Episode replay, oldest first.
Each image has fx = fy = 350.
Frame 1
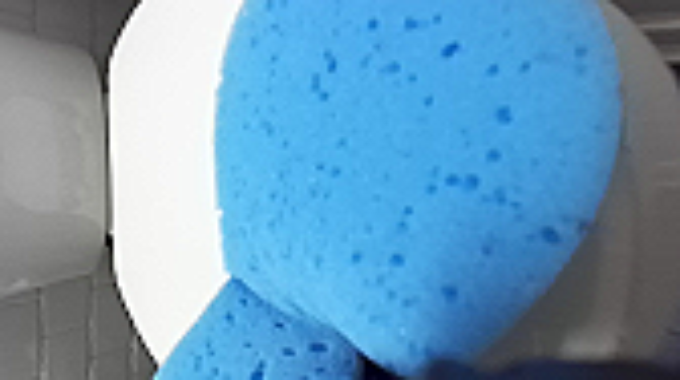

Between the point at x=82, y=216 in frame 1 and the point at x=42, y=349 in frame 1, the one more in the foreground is the point at x=82, y=216 in frame 1.
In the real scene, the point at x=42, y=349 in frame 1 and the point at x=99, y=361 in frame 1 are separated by 4.5 in, point to point.
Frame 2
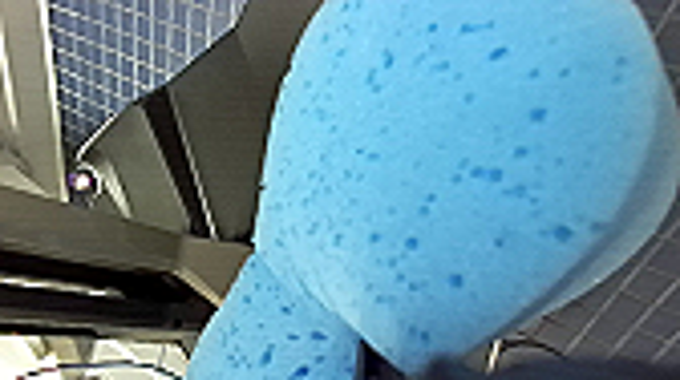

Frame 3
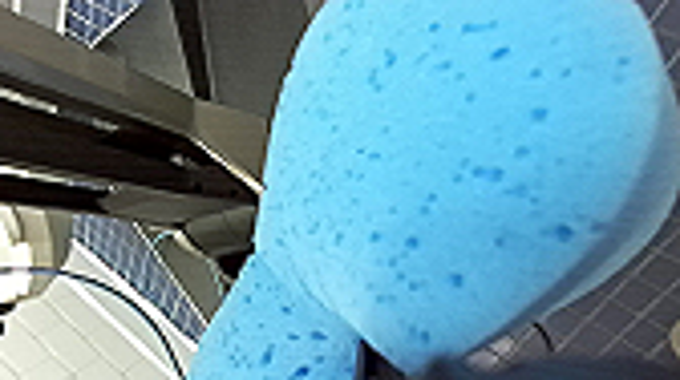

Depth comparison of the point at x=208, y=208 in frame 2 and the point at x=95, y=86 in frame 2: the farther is the point at x=95, y=86 in frame 2.
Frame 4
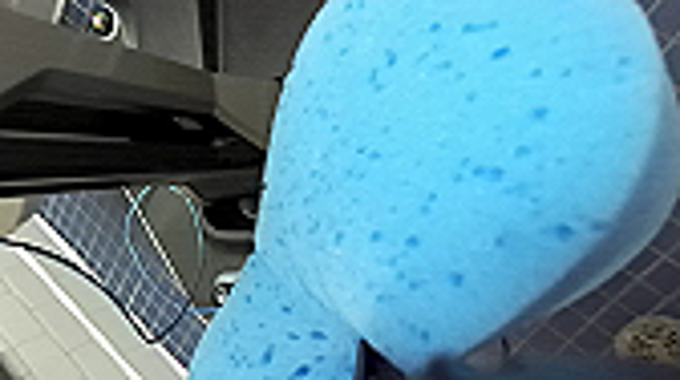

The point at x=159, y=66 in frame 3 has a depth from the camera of 18.9 in.
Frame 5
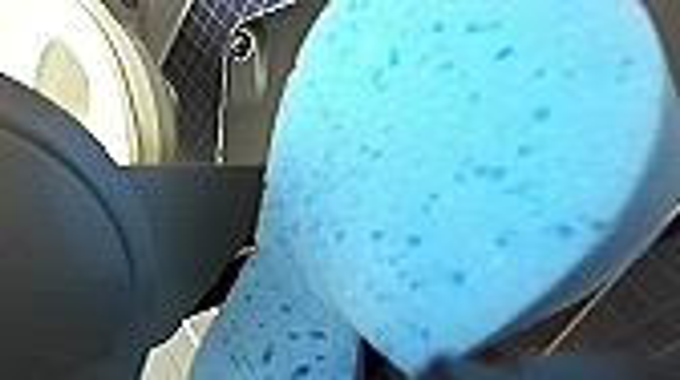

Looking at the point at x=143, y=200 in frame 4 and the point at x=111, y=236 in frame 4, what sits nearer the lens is the point at x=143, y=200 in frame 4.
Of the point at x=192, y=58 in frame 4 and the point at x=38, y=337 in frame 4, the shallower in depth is the point at x=192, y=58 in frame 4.
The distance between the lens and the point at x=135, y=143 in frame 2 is 19.1 in.
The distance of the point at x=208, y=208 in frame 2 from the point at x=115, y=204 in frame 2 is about 6.4 in.
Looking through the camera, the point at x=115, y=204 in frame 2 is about 21.0 in away.
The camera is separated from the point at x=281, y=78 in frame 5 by 21.8 in.
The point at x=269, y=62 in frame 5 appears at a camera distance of 22.4 in.
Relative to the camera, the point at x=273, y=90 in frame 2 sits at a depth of 13.7 in.
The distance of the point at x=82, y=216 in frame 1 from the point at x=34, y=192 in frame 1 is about 2.5 in.
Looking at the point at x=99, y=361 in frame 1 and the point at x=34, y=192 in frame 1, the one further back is the point at x=99, y=361 in frame 1.
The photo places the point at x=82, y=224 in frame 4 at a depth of 41.7 in.
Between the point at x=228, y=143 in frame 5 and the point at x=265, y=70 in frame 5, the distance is 5.4 in.
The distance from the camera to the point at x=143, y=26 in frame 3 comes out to 19.0 in.
